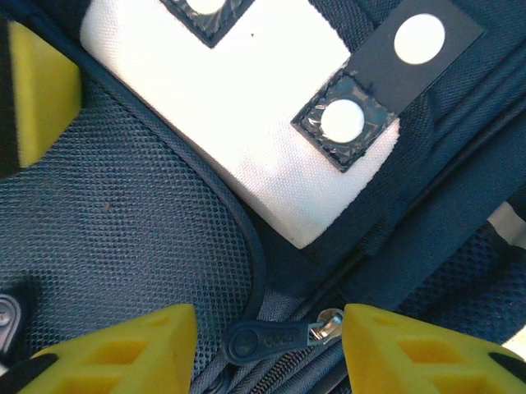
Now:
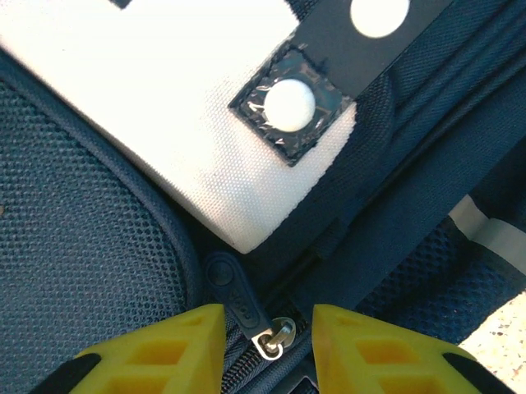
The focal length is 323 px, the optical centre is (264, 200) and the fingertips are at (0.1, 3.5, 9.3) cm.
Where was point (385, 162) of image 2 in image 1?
[426, 169]
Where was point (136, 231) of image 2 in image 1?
[214, 222]
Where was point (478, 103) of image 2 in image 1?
[513, 118]
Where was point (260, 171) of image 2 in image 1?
[316, 176]
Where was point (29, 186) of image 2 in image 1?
[130, 186]
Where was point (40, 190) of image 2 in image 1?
[137, 190]
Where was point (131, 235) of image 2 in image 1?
[210, 226]
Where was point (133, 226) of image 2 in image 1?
[212, 218]
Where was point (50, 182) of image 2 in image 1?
[147, 183]
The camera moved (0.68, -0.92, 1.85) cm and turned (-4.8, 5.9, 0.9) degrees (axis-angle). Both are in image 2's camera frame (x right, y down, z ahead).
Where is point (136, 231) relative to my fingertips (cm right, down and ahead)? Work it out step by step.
Same point in image 1: (214, 222)
Lens distortion: small
Without the rotation = (214, 222) rotated by (4.8, -5.9, -0.9) degrees = (180, 196)
Disparity in x = 180 − 136 = 44 px
Pixels from centre = 180 − 264 = -84 px
Depth = (focal length × move right − pixels from centre × move ahead) / disparity = (323 × 0.68 − (-84) × 1.85) / 44 = (219.64 − (-155.4)) / 44 = 375.04 / 44 = 8.5 cm
Right of the camera = (x − centre x) × depth / focal length = (136 − 264) × 8.5 / 323 = -3.4 cm
Down from the camera = (y − centre y) × depth / focal length = (231 − 200) × 8.5 / 323 = 0.8 cm
From the fingertips = (right, down, depth) − fingertips = (-3.4, 0.8, 8.5) − (0.1, 3.5, 9.3) = (-3.5, -2.7, -0.8) cm
Between the fingers? no
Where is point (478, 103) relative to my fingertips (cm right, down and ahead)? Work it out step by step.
Same point in image 1: (513, 118)
Lens distortion: too large to triangulate
Depth ≈ 10.0 cm
Right of the camera = (x − centre x) × depth / focal length = (478 − 264) × 10.0 / 323 = 6.6 cm
Down from the camera = (y − centre y) × depth / focal length = (103 − 200) × 10.0 / 323 = -3.0 cm
From the fingertips = (right, down, depth) − fingertips = (6.6, -3.0, 10.0) − (0.1, 3.5, 9.3) = (6.5, -6.5, 0.7) cm
Between the fingers? no
